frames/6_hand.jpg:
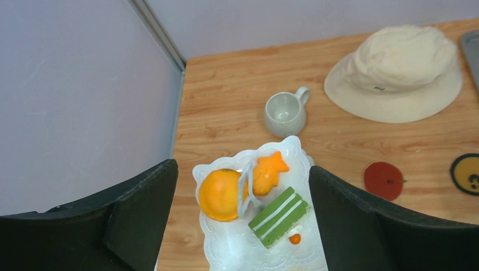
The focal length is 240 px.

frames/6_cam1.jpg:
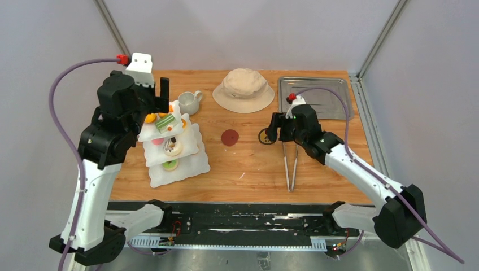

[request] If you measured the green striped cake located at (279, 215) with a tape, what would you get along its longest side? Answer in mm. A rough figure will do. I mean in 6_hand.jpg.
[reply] I'd put the green striped cake located at (279, 215) at 63 millimetres.
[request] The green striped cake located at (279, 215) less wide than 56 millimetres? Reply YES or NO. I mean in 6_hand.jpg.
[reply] YES.
